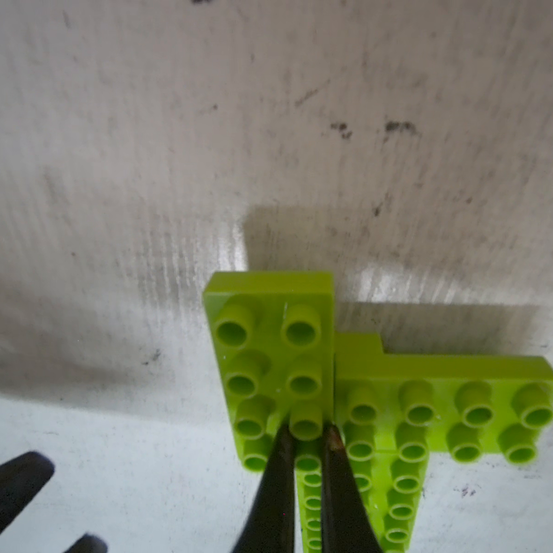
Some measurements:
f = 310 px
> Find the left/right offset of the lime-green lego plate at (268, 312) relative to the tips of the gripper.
0.4 inches left.
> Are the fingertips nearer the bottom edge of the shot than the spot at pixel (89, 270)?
Yes.
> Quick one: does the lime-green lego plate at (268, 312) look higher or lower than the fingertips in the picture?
Higher.
